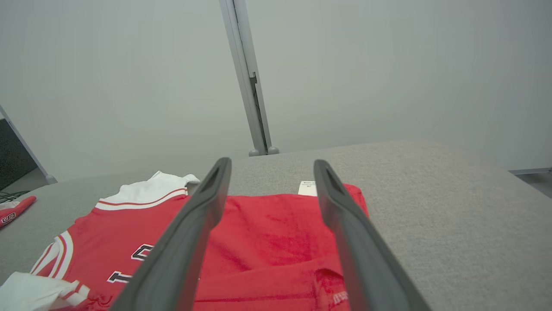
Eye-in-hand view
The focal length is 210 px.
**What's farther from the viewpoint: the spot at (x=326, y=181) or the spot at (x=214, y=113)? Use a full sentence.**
Ranking the spot at (x=326, y=181) and the spot at (x=214, y=113) by depth, the farther comes out as the spot at (x=214, y=113).

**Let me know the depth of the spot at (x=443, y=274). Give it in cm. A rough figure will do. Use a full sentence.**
From the viewpoint of this photo, the spot at (x=443, y=274) is 18 cm away.

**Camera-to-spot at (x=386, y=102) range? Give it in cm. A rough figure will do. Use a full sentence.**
The camera is separated from the spot at (x=386, y=102) by 65 cm.

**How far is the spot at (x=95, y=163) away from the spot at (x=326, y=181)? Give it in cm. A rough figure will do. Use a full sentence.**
In the real scene, the spot at (x=95, y=163) and the spot at (x=326, y=181) are separated by 111 cm, point to point.

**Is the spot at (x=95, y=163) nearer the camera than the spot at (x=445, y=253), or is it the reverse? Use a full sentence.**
Comparing the spot at (x=95, y=163) with the spot at (x=445, y=253), the nearer to the camera is the spot at (x=445, y=253).

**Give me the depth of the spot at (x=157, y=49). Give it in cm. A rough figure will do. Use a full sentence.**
The camera sees the spot at (x=157, y=49) at a depth of 64 cm.

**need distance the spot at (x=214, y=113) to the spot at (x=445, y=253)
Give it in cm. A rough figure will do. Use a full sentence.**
Taking depth into account, the spot at (x=214, y=113) and the spot at (x=445, y=253) are 68 cm apart.

